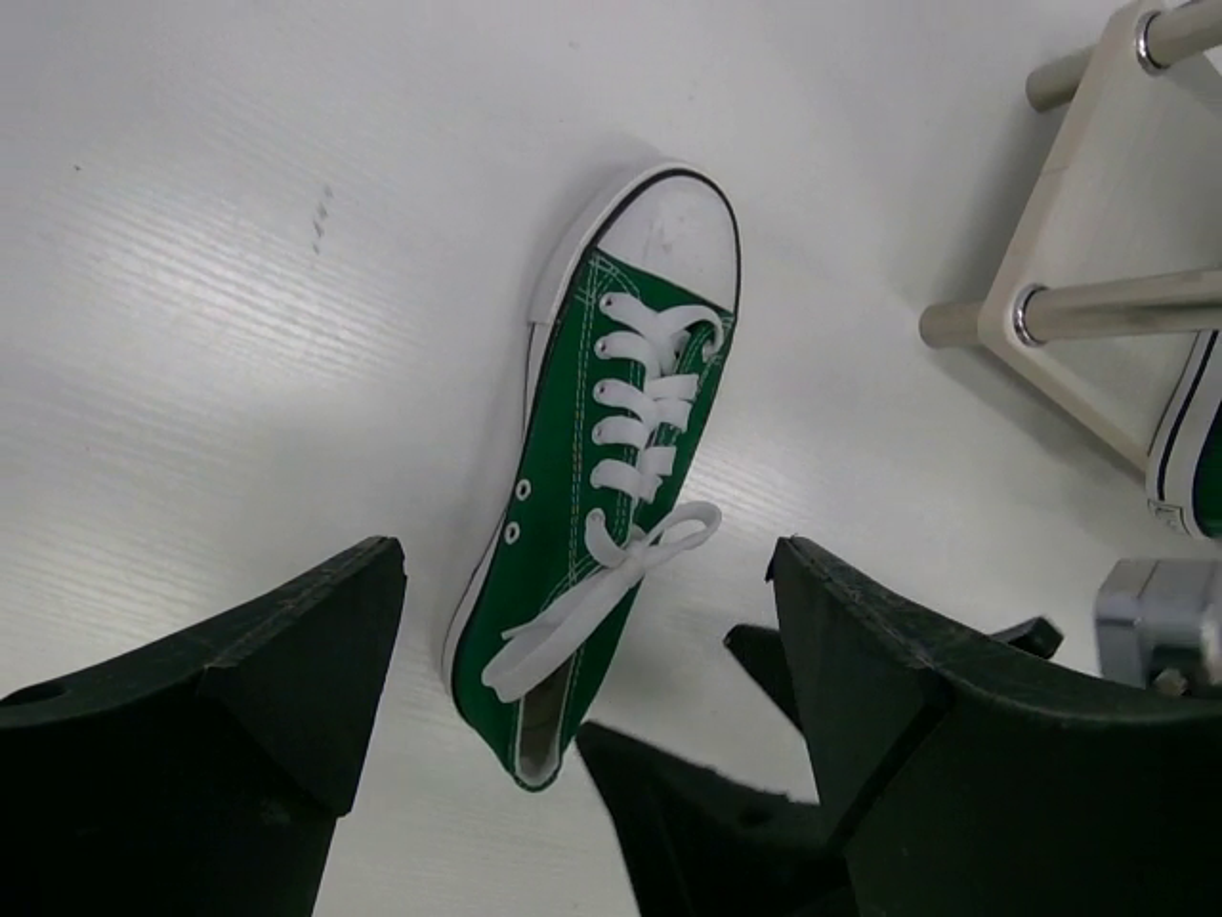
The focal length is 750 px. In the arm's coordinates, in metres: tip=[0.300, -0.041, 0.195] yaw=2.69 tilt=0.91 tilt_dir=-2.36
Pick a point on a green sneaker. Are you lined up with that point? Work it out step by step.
Green sneaker: pixel (634, 306)
Where the gripper would land if lowered straight down: (434, 487)
Offset right in the image ≈ 0.078 m
Offset up in the image ≈ 0.077 m
Image right, in the arm's axes = (cos(yaw), sin(yaw)) = (cos(2.69), sin(2.69)) = (-0.900, 0.436)
Image up, in the arm's axes = (-sin(yaw), cos(yaw)) = (-0.436, -0.900)
Move = offset right * image right + offset up * image up = 0.078 * (-0.900, 0.436) + 0.077 * (-0.436, -0.900) = (-0.104, -0.035) m
New position = tip + move = (0.300, -0.041) + (-0.104, -0.035) = (0.196, -0.076) m
Length of the move = sqrt((-0.104)^2 + (-0.035)^2) = 0.110 m
Lined up (within 0.02 m)? 0.110 >= 0.02, so no
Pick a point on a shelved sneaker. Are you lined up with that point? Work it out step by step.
Shelved sneaker: pixel (1186, 453)
Where the gripper would land if lowered straight down: (434, 487)
Offset right in the image ≈ 0.376 m
Offset up in the image ≈ 0.011 m
Image right, in the arm's axes = (cos(yaw), sin(yaw)) = (cos(2.69), sin(2.69)) = (-0.900, 0.436)
Image up, in the arm's axes = (-sin(yaw), cos(yaw)) = (-0.436, -0.900)
Move = offset right * image right + offset up * image up = 0.376 * (-0.900, 0.436) + 0.011 * (-0.436, -0.900) = (-0.343, 0.154) m
New position = tip + move = (0.300, -0.041) + (-0.343, 0.154) = (-0.043, 0.113) m
Length of the move = sqrt((-0.343)^2 + 0.154^2) = 0.376 m
Lined up (within 0.02 m)? 0.376 >= 0.02, so no
